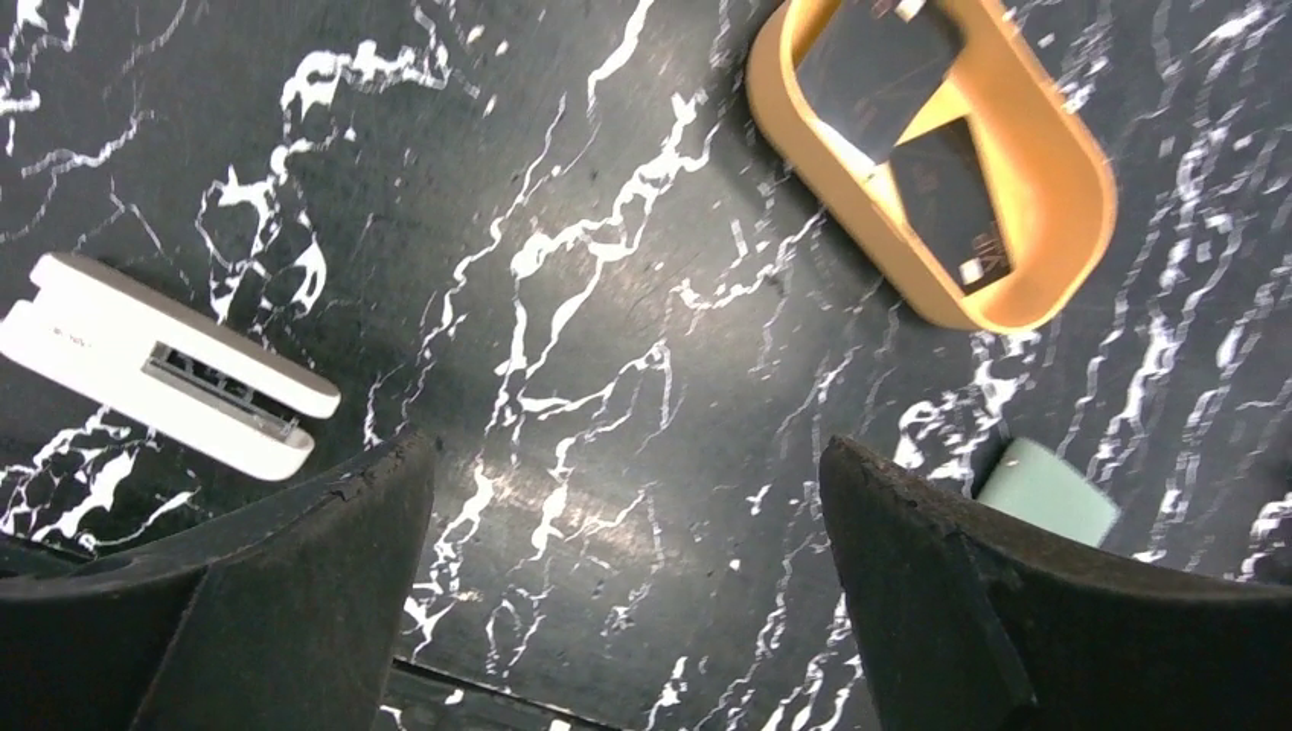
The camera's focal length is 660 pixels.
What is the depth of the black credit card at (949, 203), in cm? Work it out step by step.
Actual size ≈ 8.3 cm
Edges: (925, 134), (979, 288)
Size in the image = √((979 − 925)² + (288 − 134)²) = 163 px
Distance = focal length × actual size / size in the image = 660 × 8.3 / 163 = 33.6 cm
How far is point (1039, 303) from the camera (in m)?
0.32
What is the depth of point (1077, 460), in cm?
38.0
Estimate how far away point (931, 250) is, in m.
0.33
